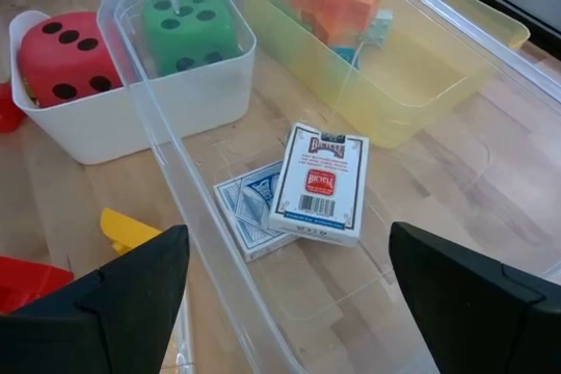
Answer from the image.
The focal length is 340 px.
If a spotlight sweeping sideways lit the red die at (x=70, y=59) first and then the green die at (x=189, y=21), which way was it moving, right or left? Answer: Right.
If x-coordinates increased from the right edge toward the left edge, would the red die at (x=70, y=59) have a lower x-coordinate than the green die at (x=189, y=21)? Answer: No.
